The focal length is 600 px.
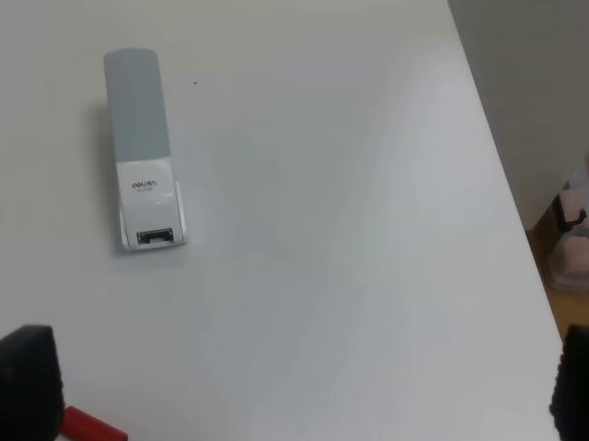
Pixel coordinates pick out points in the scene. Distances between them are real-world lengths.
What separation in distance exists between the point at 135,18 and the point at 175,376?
35.3 cm

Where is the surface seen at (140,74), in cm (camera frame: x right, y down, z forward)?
(-10.6, -10.0, 41.9)

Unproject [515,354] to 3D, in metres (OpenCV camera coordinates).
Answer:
(0.147, 0.089, 0.404)

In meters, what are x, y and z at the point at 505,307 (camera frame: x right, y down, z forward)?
(0.148, 0.061, 0.424)

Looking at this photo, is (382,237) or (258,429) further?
(382,237)

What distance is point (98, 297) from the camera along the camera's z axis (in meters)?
0.403

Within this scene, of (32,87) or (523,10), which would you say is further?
(523,10)

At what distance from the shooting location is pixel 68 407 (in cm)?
35.3

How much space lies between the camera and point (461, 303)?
0.423 metres

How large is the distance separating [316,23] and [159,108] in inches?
9.63

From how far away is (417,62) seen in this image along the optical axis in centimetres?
57.1

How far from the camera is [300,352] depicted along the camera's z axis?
392 mm

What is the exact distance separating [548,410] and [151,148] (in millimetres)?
305

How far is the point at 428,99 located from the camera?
543 millimetres

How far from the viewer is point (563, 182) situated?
111.5 centimetres

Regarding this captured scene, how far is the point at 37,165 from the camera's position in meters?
0.462

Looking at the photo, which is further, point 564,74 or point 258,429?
point 564,74

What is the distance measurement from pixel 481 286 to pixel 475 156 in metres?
0.127

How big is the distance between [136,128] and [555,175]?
35.46 inches

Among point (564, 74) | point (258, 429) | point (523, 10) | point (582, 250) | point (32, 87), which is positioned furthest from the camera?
point (582, 250)

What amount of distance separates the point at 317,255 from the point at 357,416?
117 mm

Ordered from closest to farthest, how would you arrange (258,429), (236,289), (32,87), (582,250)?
1. (258,429)
2. (236,289)
3. (32,87)
4. (582,250)

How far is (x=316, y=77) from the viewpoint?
547 millimetres
